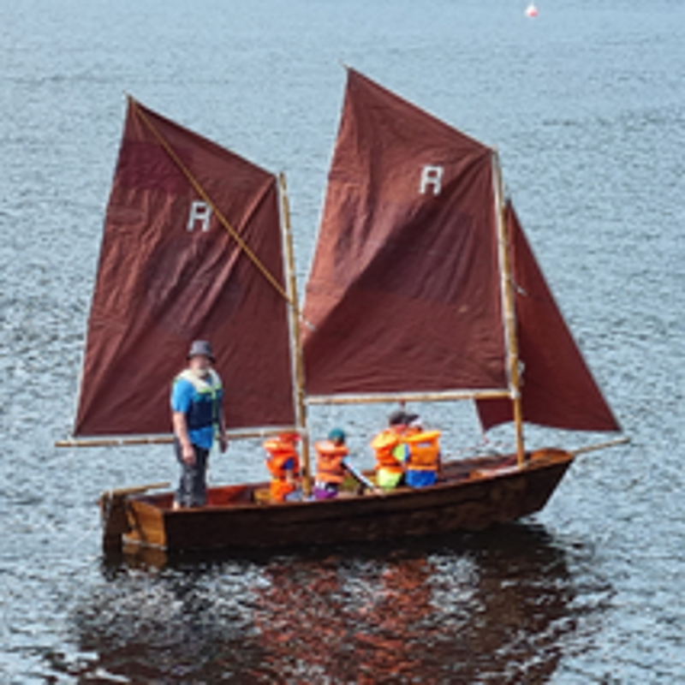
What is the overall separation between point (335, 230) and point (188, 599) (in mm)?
7667

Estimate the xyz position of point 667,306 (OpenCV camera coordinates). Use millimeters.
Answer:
(10302, -1154, 49812)

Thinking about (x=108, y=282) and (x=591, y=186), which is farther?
(x=591, y=186)

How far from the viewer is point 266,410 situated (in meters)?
29.9

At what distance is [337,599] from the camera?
26875 millimetres

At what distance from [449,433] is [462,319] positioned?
26.3 ft

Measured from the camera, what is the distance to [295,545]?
1145 inches

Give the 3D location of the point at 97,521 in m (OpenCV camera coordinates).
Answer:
(-4.86, 3.56, 31.16)

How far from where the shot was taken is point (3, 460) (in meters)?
34.8

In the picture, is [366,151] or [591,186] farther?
[591,186]

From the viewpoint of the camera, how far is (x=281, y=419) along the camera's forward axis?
2994 cm

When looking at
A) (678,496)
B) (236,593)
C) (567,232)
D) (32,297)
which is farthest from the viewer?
(567,232)

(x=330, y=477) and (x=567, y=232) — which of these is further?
(x=567, y=232)

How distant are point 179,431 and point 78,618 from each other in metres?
3.75

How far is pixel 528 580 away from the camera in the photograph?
28.3 m

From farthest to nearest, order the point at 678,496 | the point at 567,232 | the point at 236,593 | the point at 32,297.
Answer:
the point at 567,232
the point at 32,297
the point at 678,496
the point at 236,593

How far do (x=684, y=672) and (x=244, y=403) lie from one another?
990cm

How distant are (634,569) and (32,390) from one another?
17850mm

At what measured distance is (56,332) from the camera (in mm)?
45875

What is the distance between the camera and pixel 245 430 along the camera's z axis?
97.9 ft

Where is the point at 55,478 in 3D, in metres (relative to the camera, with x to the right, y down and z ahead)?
(-6.18, 2.92, 33.81)

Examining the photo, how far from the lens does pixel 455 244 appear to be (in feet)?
99.1

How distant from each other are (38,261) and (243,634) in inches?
1249
